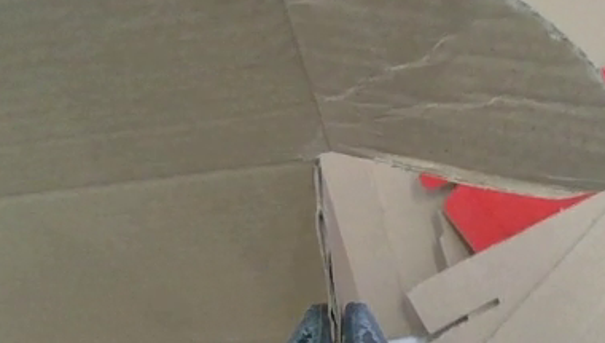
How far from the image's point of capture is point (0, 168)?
13.7cm

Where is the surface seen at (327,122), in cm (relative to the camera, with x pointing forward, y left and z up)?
(12.2, -0.5, 0.8)

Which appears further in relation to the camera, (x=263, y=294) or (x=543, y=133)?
(x=263, y=294)

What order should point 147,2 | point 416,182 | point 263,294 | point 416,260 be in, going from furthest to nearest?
point 416,182
point 416,260
point 263,294
point 147,2

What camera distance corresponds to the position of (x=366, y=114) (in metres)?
0.12

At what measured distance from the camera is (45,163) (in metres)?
0.14

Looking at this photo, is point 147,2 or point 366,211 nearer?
point 147,2

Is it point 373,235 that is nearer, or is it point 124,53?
point 124,53

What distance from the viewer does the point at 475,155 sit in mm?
119

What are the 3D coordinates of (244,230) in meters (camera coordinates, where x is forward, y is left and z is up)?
(0.149, 0.012, -0.013)

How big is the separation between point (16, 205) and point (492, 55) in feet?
0.33

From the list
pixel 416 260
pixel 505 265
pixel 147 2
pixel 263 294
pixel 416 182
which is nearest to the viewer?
pixel 147 2

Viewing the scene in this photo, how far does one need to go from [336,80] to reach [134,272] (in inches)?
3.05

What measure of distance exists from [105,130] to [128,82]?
1.3 centimetres

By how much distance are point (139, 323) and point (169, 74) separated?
0.09 meters

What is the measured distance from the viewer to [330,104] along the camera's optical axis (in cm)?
11.9

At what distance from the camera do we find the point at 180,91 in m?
0.12

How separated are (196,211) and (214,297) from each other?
0.04 m

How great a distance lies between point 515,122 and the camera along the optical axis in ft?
0.37

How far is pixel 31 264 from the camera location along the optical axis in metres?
0.16

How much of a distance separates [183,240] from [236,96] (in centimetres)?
4.6

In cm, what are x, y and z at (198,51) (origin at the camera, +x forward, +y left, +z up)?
(11.4, 1.6, 1.9)

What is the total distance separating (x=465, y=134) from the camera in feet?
0.38
